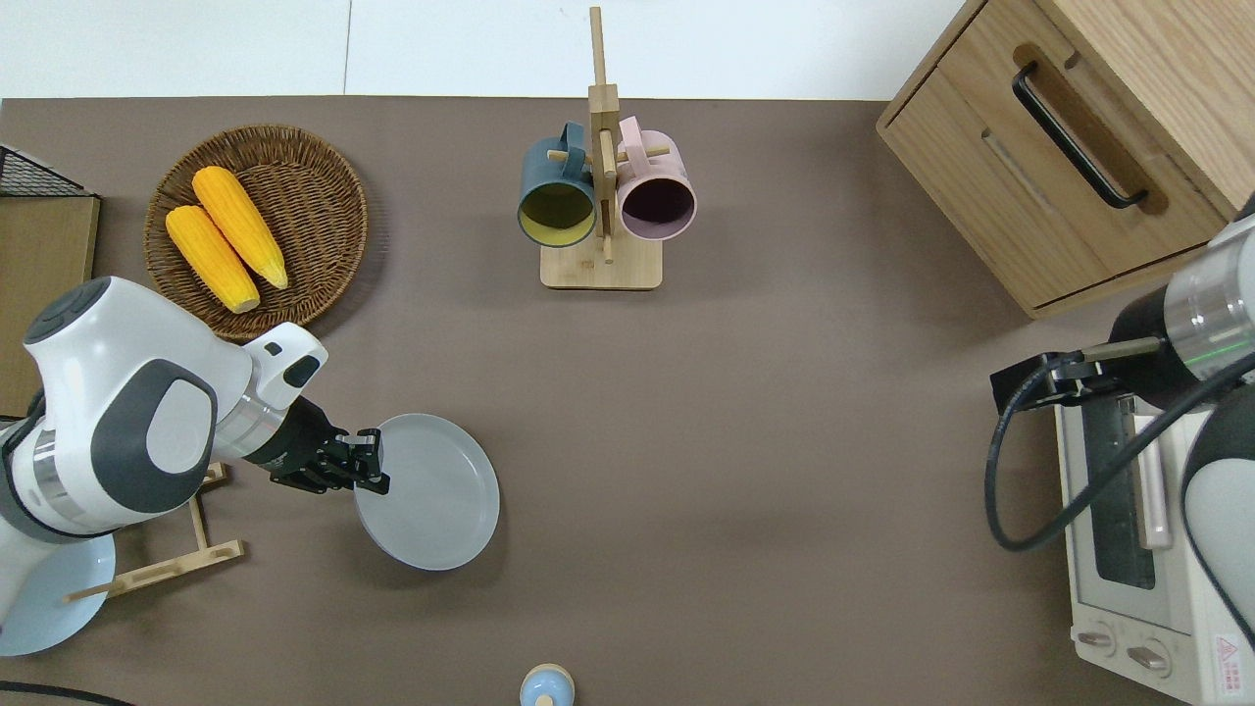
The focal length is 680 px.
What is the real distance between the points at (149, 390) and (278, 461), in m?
0.17
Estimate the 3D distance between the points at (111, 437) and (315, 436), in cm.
19.9
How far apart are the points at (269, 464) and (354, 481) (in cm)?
12.5
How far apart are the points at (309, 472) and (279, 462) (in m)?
0.06
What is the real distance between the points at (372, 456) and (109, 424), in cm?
25.5
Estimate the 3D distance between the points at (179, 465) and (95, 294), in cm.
13.4
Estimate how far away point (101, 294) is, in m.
0.48
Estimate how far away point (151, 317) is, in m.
0.51
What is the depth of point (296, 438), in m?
0.63
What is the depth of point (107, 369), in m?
0.47
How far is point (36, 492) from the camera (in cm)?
45.5
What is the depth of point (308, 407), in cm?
64.7
